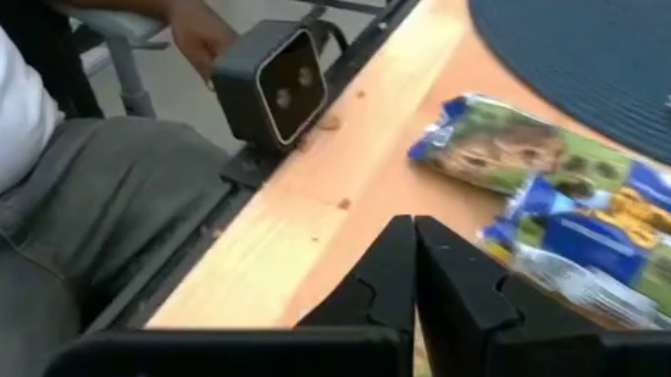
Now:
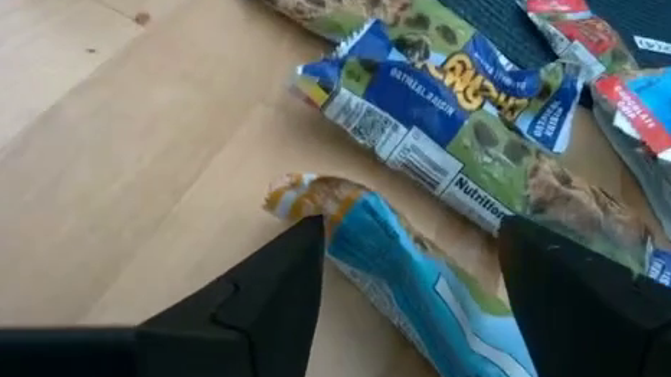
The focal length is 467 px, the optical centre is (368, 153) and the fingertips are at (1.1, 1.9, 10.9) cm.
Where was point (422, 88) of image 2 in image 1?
[595, 234]
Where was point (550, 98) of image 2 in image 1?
out of view
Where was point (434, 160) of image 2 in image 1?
[622, 299]
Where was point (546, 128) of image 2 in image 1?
out of view
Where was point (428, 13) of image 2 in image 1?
[582, 154]
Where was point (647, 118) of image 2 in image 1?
out of view
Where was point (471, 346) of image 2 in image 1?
out of view
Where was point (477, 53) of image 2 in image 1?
[642, 183]
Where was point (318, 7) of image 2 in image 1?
[481, 167]
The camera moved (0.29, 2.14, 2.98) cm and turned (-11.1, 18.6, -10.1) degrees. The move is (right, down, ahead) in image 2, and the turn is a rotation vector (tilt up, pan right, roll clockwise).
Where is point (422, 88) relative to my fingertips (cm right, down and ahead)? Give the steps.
Match in image 1: (595, 234)
Lens distortion: small
Without the rotation = (595, 234) rotated by (11.1, -18.6, 10.1) degrees = (418, 161)
Disparity in y = 161 - 88 = 73 px
Pixels from centre = 161 - 153 = 8 px
Depth = (focal length * move down - pixels from centre * move ahead) / disparity = (467 * 2.14 - 8 * 2.98) / 73 = (999.38 - 23.84) / 73 = 975.54 / 73 = 13.4 cm
Right of the camera = (x - centre x) * depth / focal length = (422 - 368) * 13.4 / 467 = 1.5 cm
Down from the camera = (y - centre y) * depth / focal length = (88 - 153) * 13.4 / 467 = -1.9 cm
Offset = (right, down, depth) - fingertips = (1.5, -1.9, 13.4) - (1.1, 1.9, 10.9) = (0.4, -3.8, 2.5) cm
Between the fingers? no
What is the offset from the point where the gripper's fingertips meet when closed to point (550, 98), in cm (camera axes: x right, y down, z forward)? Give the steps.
Match in image 1: out of view, so can't triangulate
Depth: about 15.6 cm
Right of the camera = (x - centre x) * depth / focal length = (550 - 368) * 15.6 / 467 = 6.1 cm
Down from the camera = (y - centre y) * depth / focal length = (98 - 153) * 15.6 / 467 = -1.8 cm
Offset = (right, down, depth) - fingertips = (6.1, -1.8, 15.6) - (1.1, 1.9, 10.9) = (5.0, -3.7, 4.7) cm
Between the fingers? no
